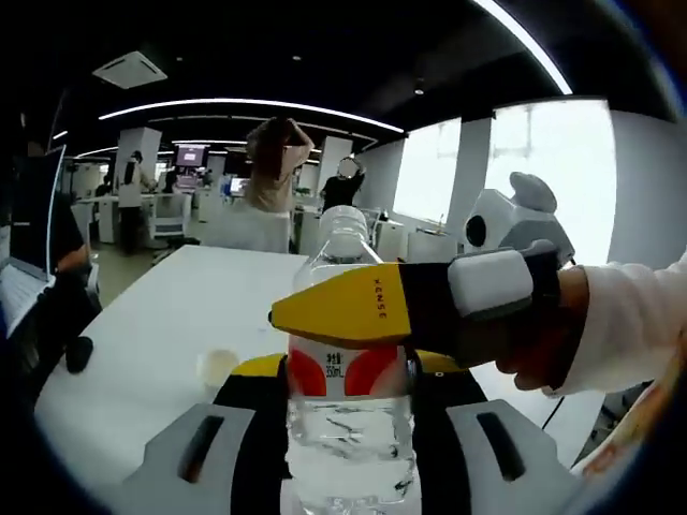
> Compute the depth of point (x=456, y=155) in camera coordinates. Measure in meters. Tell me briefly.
The distance from the camera to point (x=456, y=155) is 3.015 m.
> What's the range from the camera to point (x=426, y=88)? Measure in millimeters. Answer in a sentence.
The estimated depth of point (x=426, y=88) from the camera is 2700 mm.
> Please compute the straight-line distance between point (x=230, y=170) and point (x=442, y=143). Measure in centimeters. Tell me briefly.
As the crow flies, point (x=230, y=170) to point (x=442, y=143) is 350.8 cm.
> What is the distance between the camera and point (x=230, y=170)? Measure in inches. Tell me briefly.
Point (x=230, y=170) appears at a camera distance of 116.8 in.
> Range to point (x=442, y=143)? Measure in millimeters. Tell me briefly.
Point (x=442, y=143) has a depth from the camera of 3320 mm.
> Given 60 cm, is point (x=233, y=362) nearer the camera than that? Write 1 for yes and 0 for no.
1
